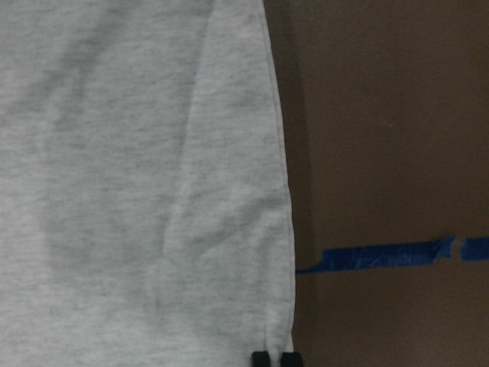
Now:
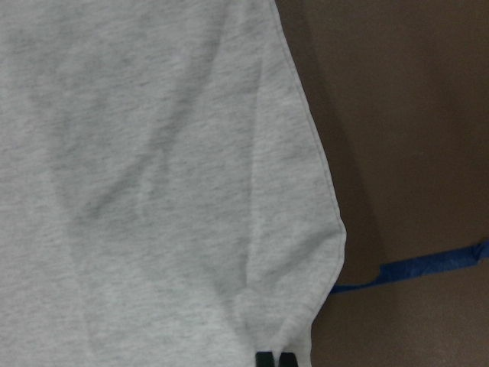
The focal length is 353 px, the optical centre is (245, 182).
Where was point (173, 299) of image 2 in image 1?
[69, 259]
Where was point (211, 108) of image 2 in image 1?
[149, 26]
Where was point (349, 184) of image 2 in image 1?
[304, 150]
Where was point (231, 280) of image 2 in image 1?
[144, 244]
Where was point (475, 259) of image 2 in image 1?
[431, 257]
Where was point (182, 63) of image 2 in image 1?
out of view
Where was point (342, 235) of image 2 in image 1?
[288, 206]
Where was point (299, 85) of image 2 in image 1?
[262, 14]
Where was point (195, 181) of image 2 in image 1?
[116, 116]
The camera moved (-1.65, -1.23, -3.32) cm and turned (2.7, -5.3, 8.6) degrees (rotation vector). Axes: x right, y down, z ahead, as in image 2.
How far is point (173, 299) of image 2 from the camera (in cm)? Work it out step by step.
In image 1: (69, 259)
Lens distortion: small
With the camera's turn undone = (69, 259) rotated by (-2.7, 5.3, -8.6) degrees = (120, 296)
Parallax in x = 120 − 173 = -53 px
Pixels from centre = 120 − 245 = -125 px
Depth = (focal length × move right − pixels from centre × move ahead) / parallax = (353 × (-1.65) − (-125) × (-3.32)) / (-53) = (-582.45 − 415) / (-53) = -997.45 / (-53) = 18.8 cm
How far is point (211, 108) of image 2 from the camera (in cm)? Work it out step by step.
In image 1: (149, 26)
Lens distortion: small
With the camera's turn undone = (149, 26) rotated by (-2.7, 5.3, -8.6) degrees = (165, 62)
Parallax in x = 165 − 211 = -46 px
Pixels from centre = 165 − 245 = -80 px
Depth = (focal length × move right − pixels from centre × move ahead) / parallax = (353 × (-1.65) − (-80) × (-3.32)) / (-46) = (-582.45 − 265.6) / (-46) = -848.05 / (-46) = 18.4 cm
